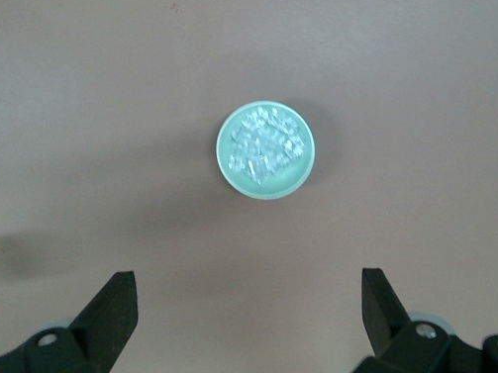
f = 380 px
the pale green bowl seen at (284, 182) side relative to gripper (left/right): right
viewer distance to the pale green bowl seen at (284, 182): 0.542 meters
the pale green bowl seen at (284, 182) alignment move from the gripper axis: right 0.029 meters, down 0.048 meters
